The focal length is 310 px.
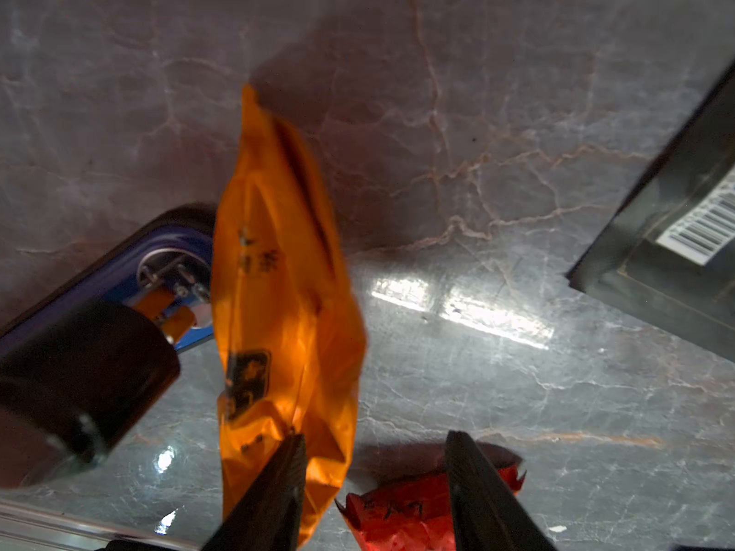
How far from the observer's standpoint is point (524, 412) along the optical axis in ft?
0.42

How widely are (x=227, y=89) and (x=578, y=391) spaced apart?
6.12 inches

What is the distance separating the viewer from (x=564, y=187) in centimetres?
8.6

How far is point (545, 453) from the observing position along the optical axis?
0.458ft

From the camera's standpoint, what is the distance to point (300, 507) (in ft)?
0.30

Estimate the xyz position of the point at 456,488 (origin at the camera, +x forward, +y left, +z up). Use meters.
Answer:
(0.085, -0.025, -0.055)

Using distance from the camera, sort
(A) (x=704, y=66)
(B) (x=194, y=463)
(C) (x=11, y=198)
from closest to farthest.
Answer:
(A) (x=704, y=66)
(C) (x=11, y=198)
(B) (x=194, y=463)

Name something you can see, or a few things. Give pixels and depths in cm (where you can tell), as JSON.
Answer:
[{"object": "red foil packet", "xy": [415, 510], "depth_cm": 13.4}, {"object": "orange packet", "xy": [282, 295]}]

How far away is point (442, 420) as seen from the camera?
5.34 inches

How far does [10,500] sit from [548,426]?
12.71 inches

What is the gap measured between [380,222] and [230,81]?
53mm

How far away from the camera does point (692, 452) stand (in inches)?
5.17

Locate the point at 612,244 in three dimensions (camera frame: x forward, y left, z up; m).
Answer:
(0.091, -0.074, 0.009)

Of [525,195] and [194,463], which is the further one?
[194,463]

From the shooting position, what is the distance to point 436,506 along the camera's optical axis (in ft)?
0.44

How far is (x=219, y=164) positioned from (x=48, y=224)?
6.6 cm

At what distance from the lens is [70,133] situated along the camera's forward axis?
0.09 m

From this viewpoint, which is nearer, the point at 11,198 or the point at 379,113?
the point at 379,113
